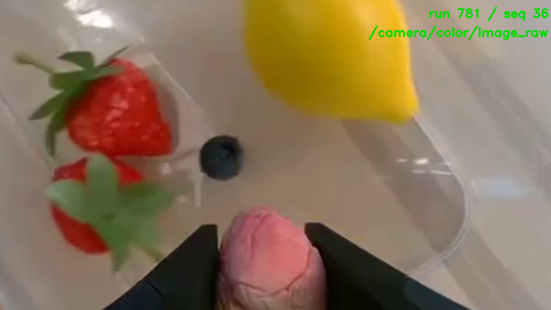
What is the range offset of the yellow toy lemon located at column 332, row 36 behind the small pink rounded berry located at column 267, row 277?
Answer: Around 3.6 centimeters deeper.
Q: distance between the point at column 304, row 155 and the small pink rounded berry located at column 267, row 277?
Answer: Looks like 8.1 centimeters.
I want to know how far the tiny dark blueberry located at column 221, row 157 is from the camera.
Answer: I'd say 14.5 centimeters.
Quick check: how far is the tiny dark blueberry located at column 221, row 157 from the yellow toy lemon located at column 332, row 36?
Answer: Roughly 5.4 centimeters.
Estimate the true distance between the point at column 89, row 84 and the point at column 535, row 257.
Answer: About 16.3 centimeters.
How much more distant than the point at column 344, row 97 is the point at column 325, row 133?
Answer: About 3.4 centimeters further away.
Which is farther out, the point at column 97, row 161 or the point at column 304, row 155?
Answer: Farther: the point at column 304, row 155
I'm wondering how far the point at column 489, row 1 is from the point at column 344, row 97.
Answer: It's about 7.5 centimeters.
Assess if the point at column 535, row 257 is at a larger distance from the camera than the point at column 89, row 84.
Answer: Yes
